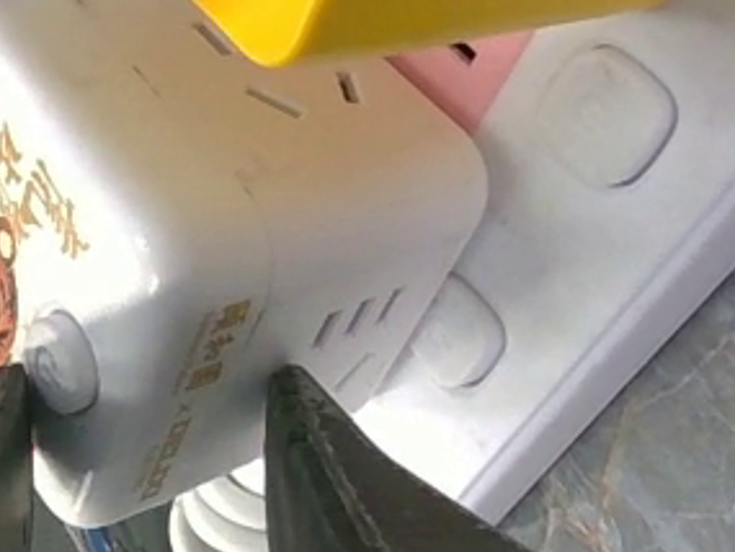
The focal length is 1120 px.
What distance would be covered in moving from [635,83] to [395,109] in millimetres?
30

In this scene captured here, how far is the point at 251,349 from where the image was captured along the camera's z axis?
0.446 ft

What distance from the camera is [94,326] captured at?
12.8cm

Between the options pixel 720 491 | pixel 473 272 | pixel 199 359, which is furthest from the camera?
pixel 720 491

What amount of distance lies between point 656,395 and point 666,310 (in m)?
0.038

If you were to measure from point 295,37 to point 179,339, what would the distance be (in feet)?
0.146

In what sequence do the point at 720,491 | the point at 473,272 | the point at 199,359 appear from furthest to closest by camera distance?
the point at 720,491, the point at 473,272, the point at 199,359

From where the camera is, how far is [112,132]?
0.126 meters

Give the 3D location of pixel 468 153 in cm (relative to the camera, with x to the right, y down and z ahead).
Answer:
(1.3, -1.6, 15.2)

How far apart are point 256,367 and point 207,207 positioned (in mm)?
25

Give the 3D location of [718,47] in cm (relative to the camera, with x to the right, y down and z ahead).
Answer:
(3.9, -2.6, 13.4)

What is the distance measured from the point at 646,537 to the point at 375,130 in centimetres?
9.2

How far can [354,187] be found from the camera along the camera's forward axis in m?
0.138

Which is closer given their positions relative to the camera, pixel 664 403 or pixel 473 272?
pixel 473 272

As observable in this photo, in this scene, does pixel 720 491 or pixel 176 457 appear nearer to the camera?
pixel 176 457

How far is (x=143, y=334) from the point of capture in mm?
124

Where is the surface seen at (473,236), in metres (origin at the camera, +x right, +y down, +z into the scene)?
(0.014, -0.006, 0.162)

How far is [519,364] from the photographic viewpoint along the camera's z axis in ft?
0.535

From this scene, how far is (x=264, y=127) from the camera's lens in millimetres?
137

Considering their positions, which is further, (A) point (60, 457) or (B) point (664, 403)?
(B) point (664, 403)

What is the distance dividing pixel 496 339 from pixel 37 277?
0.217ft

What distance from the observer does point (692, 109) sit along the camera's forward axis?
0.452 ft

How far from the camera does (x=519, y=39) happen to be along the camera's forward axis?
15.0 centimetres
